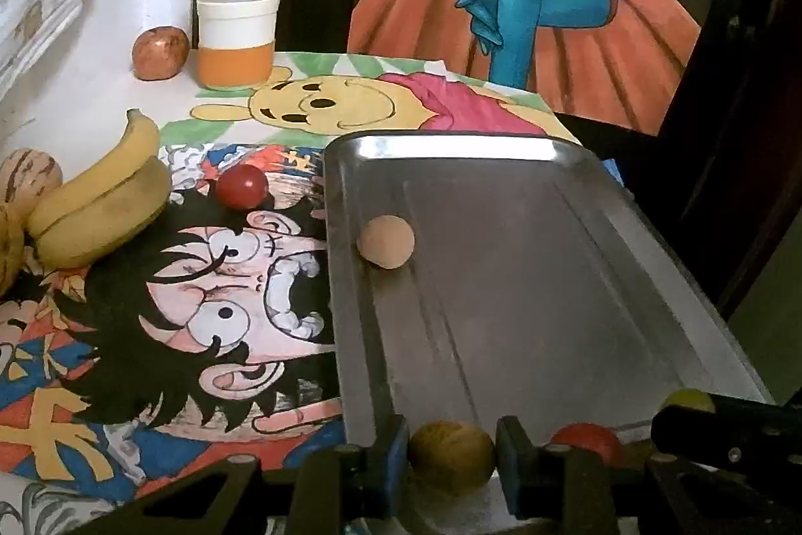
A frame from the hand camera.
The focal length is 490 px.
depth at the reddish apple at pixel (x=161, y=53)	38.4 cm
camera range to the metal tray at pixel (x=544, y=275)	27.0 cm
lens-to-orange-and-white jar at pixel (x=237, y=33) distance	36.8 cm
the tan round fruit at pixel (x=386, y=242) grasp width	2.8 cm
the cartoon mat at pixel (x=187, y=315)/the small brown fruit at pixel (x=451, y=456) farther from lens	The cartoon mat
